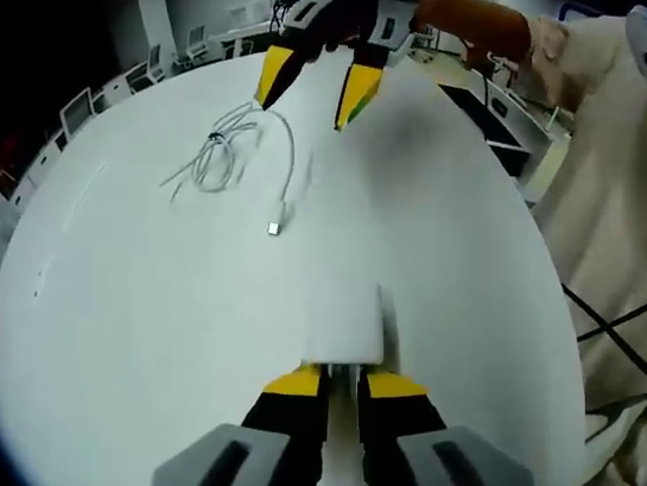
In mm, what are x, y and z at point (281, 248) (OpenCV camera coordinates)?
(-29, 4, 172)

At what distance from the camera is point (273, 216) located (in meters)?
0.184

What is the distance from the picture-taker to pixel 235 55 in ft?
5.040

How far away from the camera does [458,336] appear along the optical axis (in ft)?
0.422

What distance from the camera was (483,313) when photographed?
134 millimetres

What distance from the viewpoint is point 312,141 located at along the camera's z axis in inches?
9.51

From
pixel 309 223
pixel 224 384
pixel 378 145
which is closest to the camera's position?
pixel 224 384

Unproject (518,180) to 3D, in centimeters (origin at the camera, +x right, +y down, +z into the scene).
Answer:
(42.5, -14.3, 41.6)

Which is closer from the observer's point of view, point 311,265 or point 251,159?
point 311,265

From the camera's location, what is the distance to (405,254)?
6.41 inches

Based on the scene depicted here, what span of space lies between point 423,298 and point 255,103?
330mm

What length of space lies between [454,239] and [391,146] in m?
0.117

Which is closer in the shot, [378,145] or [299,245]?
[299,245]

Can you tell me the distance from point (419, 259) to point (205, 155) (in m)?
0.244

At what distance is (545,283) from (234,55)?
90.30 inches

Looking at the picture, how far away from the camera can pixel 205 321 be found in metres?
0.146

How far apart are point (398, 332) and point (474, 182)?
0.159m

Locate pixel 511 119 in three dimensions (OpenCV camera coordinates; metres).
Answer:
(0.431, -0.295, 0.409)

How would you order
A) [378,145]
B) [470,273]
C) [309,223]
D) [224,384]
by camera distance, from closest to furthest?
[224,384]
[470,273]
[309,223]
[378,145]

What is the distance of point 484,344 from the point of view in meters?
0.123

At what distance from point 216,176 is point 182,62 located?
169.06 inches

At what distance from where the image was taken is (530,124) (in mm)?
353

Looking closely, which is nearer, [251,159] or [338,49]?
[251,159]
